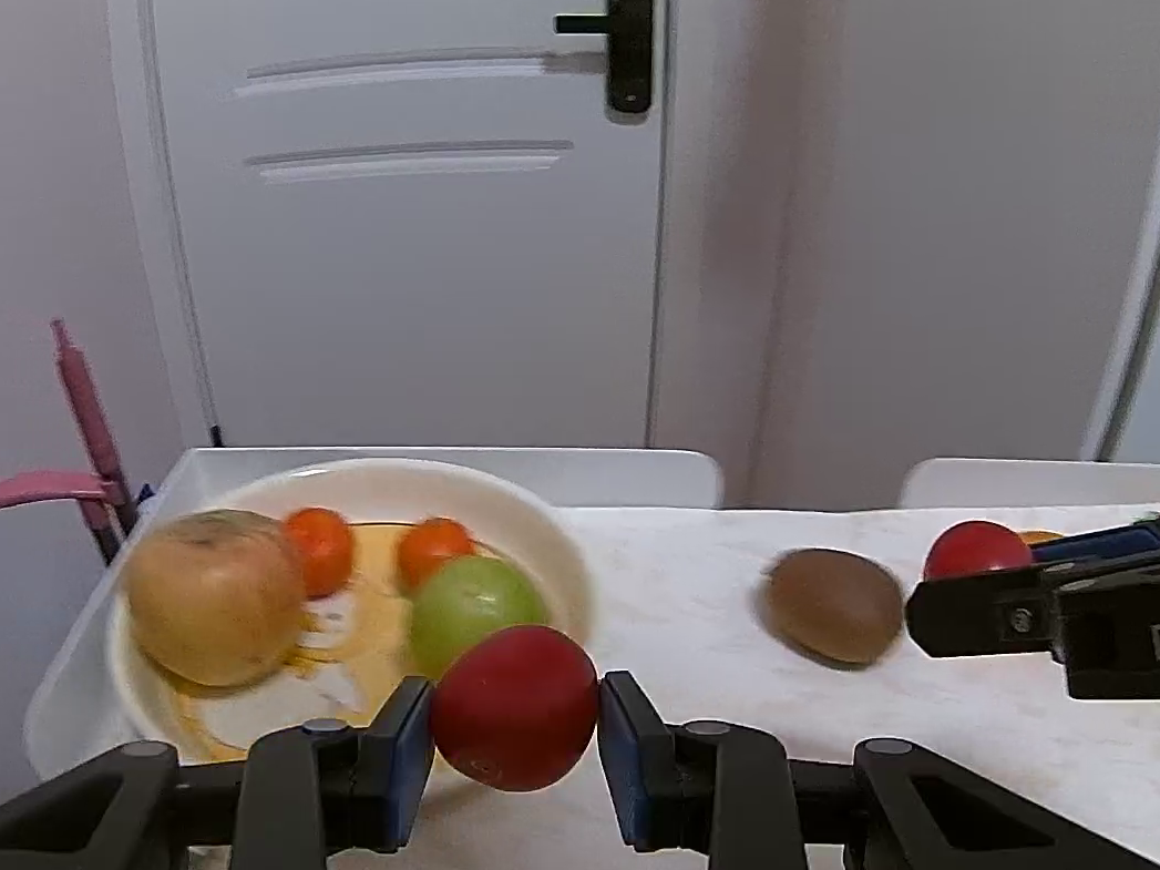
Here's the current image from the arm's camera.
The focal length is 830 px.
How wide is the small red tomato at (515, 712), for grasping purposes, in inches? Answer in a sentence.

The real width of the small red tomato at (515, 712) is roughly 1.1 in.

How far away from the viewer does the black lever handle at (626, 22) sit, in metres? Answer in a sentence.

The depth of the black lever handle at (626, 22) is 1.000 m.

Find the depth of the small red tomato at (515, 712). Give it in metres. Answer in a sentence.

Along the camera's viewing axis, the small red tomato at (515, 712) is 0.139 m out.

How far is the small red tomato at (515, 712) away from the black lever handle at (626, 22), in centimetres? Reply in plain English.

Straight-line distance, the small red tomato at (515, 712) to the black lever handle at (626, 22): 112.3 cm.

